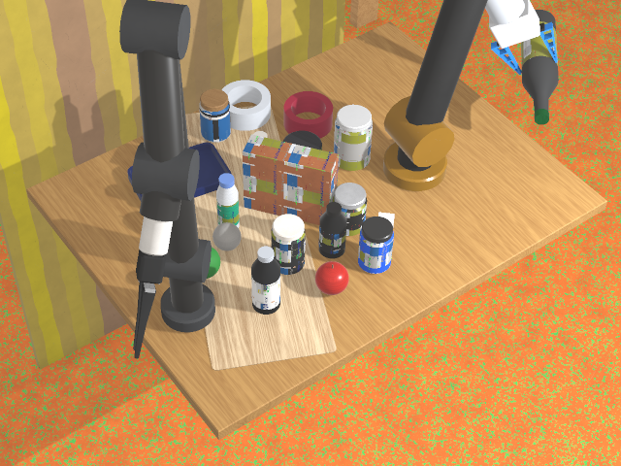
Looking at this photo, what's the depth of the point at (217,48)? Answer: 288 cm
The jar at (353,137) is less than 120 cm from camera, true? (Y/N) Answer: N
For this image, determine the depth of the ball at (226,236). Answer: 237 cm
